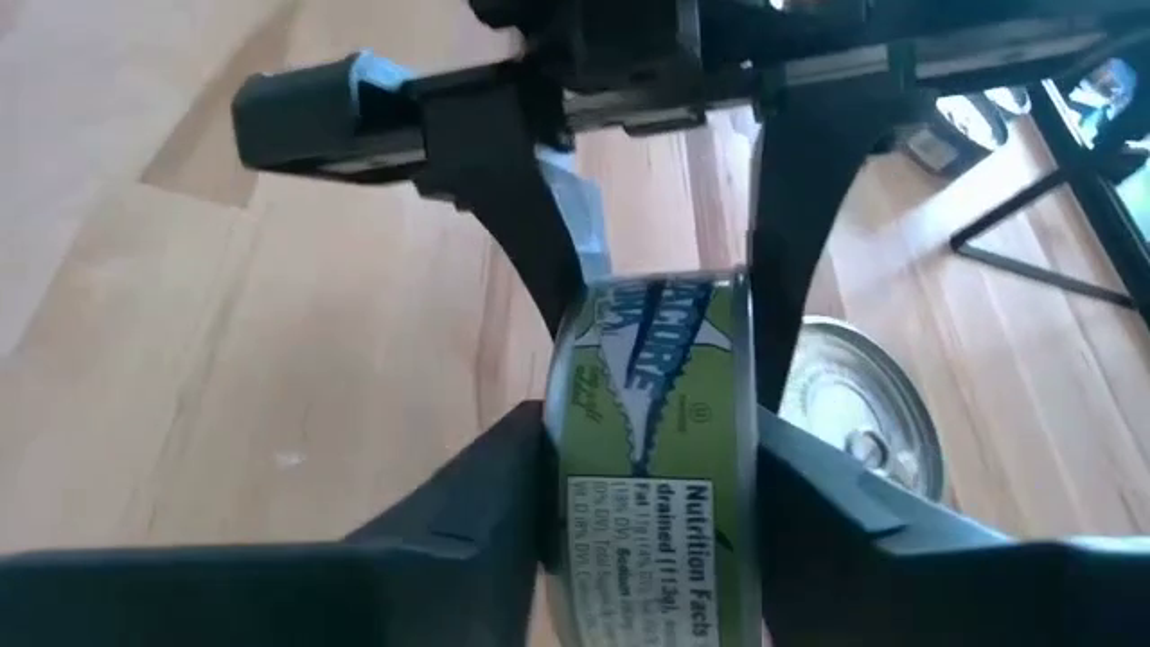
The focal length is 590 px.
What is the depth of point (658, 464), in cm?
8.3
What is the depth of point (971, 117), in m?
0.404
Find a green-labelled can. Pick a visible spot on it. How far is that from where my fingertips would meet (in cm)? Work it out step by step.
Where the fingertips would meet: pixel (643, 424), depth ≈ 10.9 cm
Green-labelled can: pixel (653, 584), depth ≈ 8.2 cm
Ahead = object depth − fingertip depth = 8.2 − 10.9 = -2.7 cm
Right of the fingertips ≈ -0.1 cm
Down from the fingertips ≈ 1.8 cm
Total distance = √(ahead² + right² + down²) = √((-2.7)² + (-0.1)² + 1.8²) = 3.2 cm
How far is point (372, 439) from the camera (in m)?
0.176
